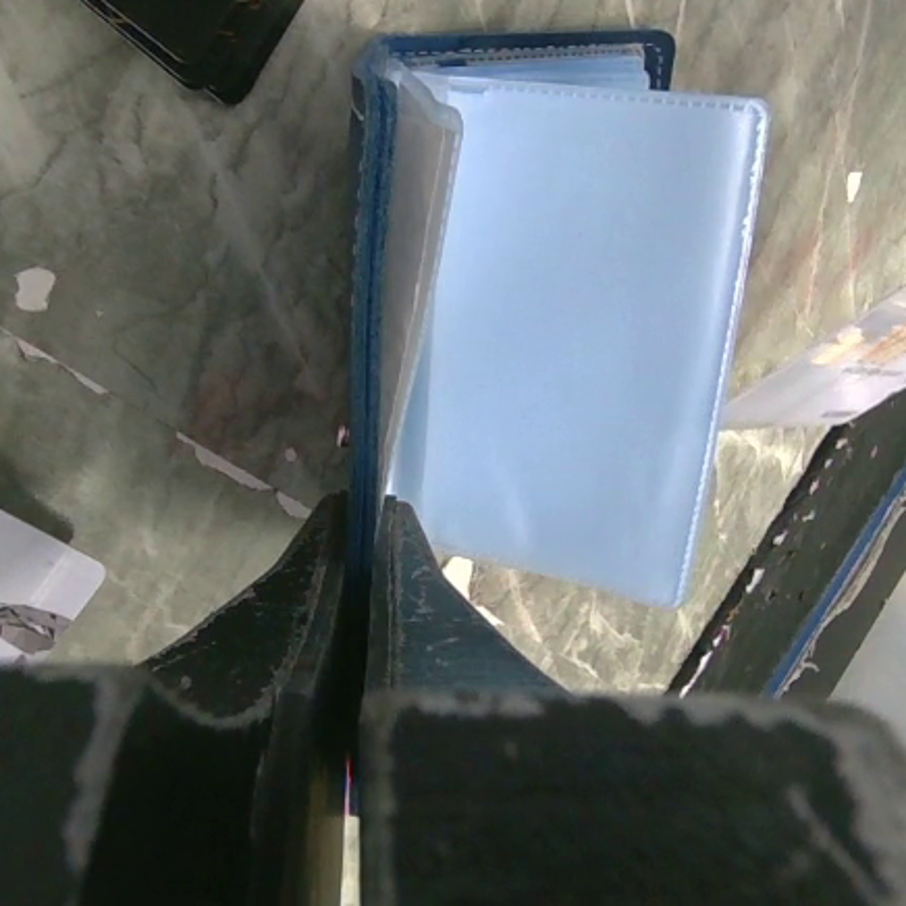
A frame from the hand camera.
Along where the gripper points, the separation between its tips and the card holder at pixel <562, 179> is 3.9cm.
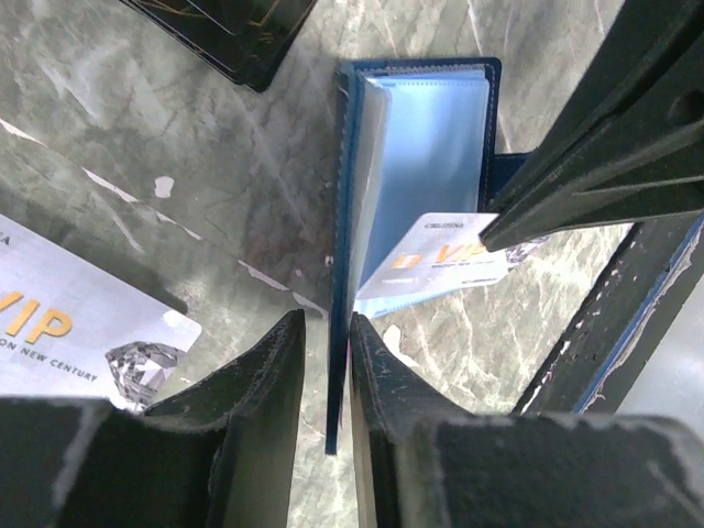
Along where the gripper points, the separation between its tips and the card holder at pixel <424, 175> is 7.0cm.
